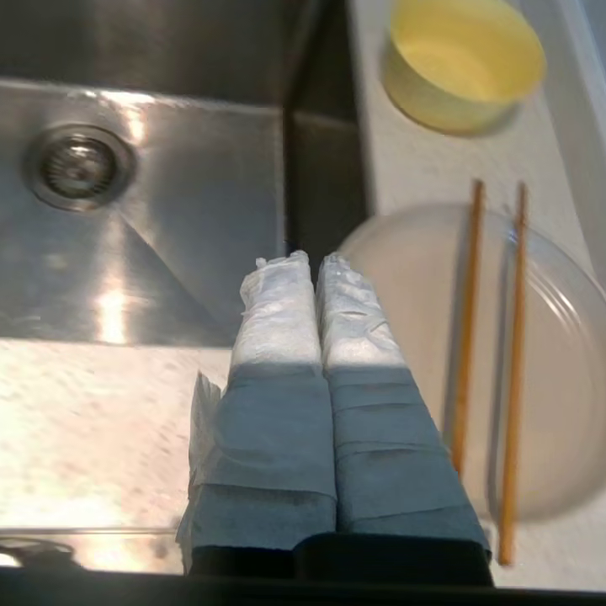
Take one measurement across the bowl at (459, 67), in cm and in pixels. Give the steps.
Actual size ≈ 12.9 cm
Edges: (382, 67), (546, 67)
Size in pixels = 546 − 382 = 164 px
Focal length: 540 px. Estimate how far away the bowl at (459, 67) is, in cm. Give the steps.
Depth = focal length × actual size ÷ size in pixels = 540 × 12.9 ÷ 164 = 42.5 cm
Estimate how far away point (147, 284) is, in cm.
56.3
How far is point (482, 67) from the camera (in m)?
0.450
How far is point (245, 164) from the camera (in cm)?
63.8
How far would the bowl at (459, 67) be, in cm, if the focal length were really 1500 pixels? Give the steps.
Depth = focal length × actual size ÷ size in pixels = 1500 × 12.9 ÷ 164 = 118.0 cm
